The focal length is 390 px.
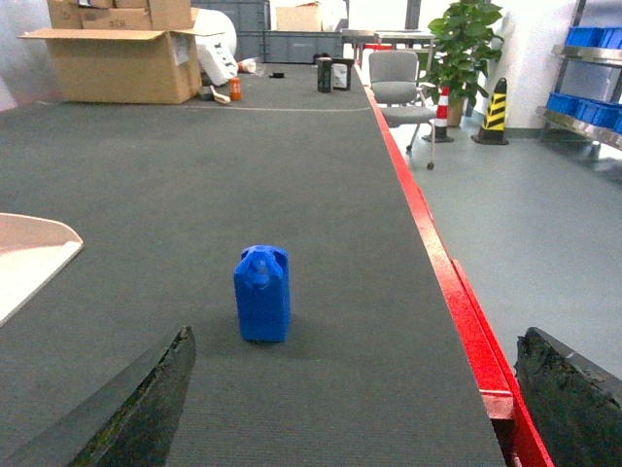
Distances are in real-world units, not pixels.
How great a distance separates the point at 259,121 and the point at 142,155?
1.418 feet

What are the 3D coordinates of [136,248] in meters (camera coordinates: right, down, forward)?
(-0.262, 0.009, 0.567)

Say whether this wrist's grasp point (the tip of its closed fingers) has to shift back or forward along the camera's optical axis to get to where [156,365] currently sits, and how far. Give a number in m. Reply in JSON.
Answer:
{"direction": "back", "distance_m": 0.022}

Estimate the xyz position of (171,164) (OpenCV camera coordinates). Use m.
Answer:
(-0.334, -0.179, 0.897)

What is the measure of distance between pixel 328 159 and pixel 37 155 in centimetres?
71.1

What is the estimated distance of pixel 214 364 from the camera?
1.228ft

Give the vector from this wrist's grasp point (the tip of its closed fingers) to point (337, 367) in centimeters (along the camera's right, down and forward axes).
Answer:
(1.1, 9.6, 27.0)

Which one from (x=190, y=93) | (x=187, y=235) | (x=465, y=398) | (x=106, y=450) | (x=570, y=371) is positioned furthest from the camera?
(x=190, y=93)

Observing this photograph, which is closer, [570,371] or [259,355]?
[570,371]

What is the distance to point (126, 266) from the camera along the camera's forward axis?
527mm

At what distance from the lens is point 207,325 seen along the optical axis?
0.422 metres

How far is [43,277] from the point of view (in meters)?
0.490

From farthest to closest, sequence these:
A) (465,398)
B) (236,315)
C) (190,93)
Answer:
1. (190,93)
2. (236,315)
3. (465,398)

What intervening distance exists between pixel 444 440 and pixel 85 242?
1.792 feet

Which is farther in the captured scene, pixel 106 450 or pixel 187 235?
pixel 187 235

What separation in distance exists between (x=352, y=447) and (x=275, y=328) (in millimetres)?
133

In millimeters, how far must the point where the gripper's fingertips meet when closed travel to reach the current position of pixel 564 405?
50

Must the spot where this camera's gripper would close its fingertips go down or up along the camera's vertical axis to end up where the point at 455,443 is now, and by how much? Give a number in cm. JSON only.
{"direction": "down", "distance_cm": 13.6}

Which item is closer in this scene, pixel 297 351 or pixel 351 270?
pixel 297 351

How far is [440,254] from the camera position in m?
0.563

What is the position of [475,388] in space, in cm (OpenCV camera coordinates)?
(14.4, 13.2, 34.9)

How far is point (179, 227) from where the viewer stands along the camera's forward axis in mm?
630

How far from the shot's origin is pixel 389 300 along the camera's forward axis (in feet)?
1.517

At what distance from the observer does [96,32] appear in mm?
1312

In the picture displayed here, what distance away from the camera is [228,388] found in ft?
1.147

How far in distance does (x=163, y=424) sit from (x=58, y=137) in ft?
4.109

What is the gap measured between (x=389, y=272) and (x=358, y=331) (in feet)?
0.409
